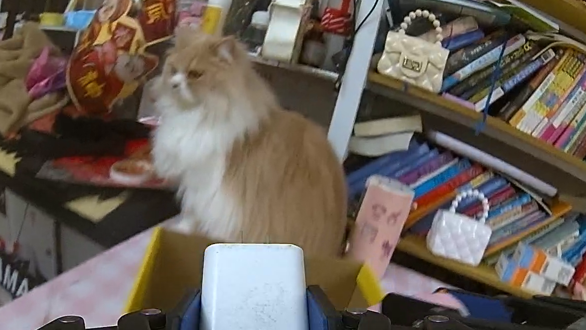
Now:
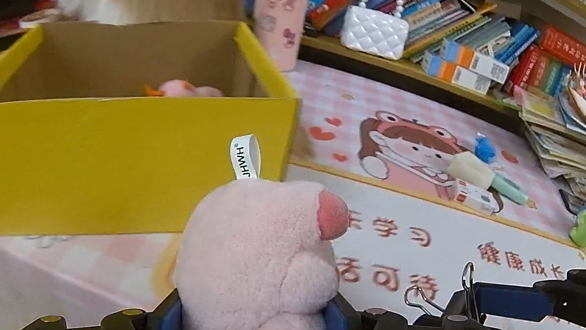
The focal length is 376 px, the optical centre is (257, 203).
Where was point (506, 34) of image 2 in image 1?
[575, 234]
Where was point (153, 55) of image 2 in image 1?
hidden
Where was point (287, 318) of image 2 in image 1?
out of view
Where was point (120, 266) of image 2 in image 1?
out of view
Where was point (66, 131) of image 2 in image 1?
out of view
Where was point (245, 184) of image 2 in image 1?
out of view
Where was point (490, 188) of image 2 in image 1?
out of view
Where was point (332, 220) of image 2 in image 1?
out of view
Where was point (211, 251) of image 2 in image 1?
out of view
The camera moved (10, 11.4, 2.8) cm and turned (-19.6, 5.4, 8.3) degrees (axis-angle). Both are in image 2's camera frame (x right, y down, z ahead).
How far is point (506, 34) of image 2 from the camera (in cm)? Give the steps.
Same point in image 1: (575, 234)
Lens distortion: too large to triangulate
Depth by eye ≈ 60.7 cm
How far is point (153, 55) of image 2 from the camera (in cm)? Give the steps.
Same point in image 1: hidden, so can't triangulate
Depth by eye ≈ 38.8 cm
